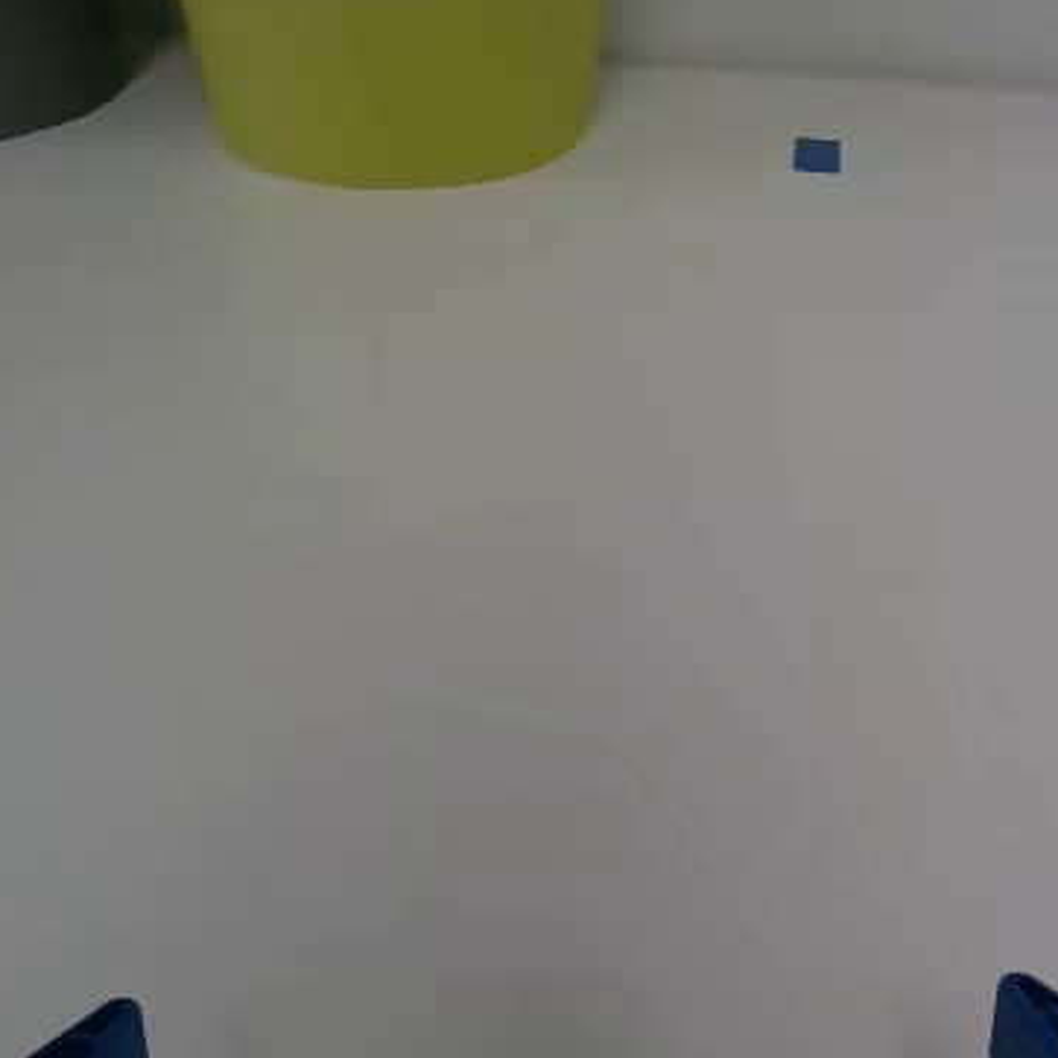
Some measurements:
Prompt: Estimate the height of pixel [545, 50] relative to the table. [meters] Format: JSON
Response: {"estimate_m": 0.043}

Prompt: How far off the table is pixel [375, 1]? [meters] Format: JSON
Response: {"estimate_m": 0.064}

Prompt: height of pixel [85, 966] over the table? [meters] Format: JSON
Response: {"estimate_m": 0.000}

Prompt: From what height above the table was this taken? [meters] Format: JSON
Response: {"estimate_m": 0.168}

